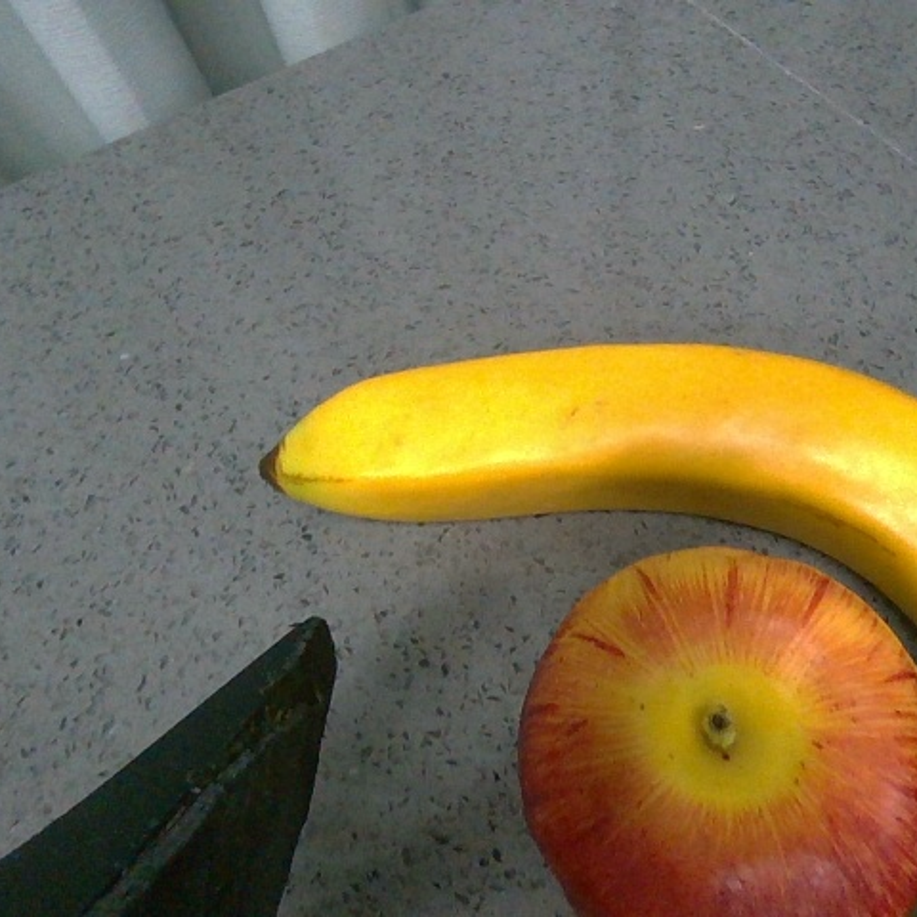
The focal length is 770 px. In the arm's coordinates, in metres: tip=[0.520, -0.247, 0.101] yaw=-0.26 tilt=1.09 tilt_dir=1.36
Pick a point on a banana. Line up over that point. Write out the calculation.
Banana: pixel (793, 447)
Going straight down, the gripper lands at: (636, 648)
Gap right in the picture ≈ 0.034 m
Gap up in the picture ≈ 0.051 m
Picture right, in the arm's axes = (cos(yaw), sin(yaw)) = (cos(-0.26), sin(-0.26)) = (0.966, -0.257)
Picture up, in the arm's axes = (-sin(yaw), cos(yaw)) = (0.257, 0.966)
Move = gap right × picture right + gap up × picture up = 0.034 × (0.966, -0.257) + 0.051 × (0.257, 0.966) = (0.046, 0.041) m
Target = tip + move = (0.520, -0.247) + (0.046, 0.041) = (0.566, -0.206) m
Length of the move = √(0.046² + 0.041²) = 0.062 m
Already lined up (within 0.02 m)? 0.062 ≥ 0.02, so no
